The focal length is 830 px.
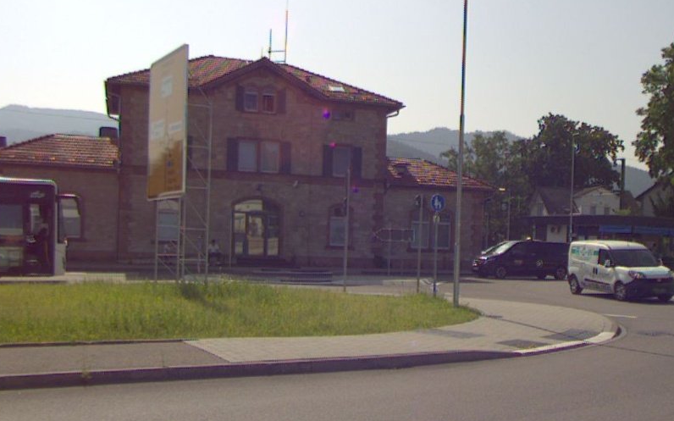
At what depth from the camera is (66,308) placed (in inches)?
539

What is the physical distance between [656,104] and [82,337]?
60.5 meters

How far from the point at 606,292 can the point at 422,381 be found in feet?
57.2

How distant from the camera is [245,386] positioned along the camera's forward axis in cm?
935

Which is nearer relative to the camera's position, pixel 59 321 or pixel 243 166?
pixel 59 321

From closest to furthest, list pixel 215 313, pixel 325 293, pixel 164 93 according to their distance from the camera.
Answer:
pixel 215 313 < pixel 325 293 < pixel 164 93

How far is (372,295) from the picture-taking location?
19811mm

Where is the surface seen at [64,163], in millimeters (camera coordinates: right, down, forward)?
(-13336, -2144, 42154)

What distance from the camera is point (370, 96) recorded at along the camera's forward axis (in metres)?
45.2

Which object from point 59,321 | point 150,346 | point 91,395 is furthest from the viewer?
point 59,321

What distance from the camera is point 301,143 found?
44.7m

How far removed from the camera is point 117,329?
12.6 metres

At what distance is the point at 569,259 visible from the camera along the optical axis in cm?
2885

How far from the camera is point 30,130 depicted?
4347cm

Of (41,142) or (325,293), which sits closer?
(325,293)

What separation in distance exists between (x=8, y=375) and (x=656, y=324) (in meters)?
12.5

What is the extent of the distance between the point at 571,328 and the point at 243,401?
925 centimetres

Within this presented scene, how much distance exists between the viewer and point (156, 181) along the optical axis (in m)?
22.1

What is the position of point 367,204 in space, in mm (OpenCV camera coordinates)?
(1727, -281, 45663)

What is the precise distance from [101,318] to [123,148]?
30.8 m

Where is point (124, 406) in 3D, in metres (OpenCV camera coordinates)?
(-2.03, 1.81, 8.05)

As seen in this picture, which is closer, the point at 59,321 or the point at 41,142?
the point at 59,321

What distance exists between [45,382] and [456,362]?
550 centimetres
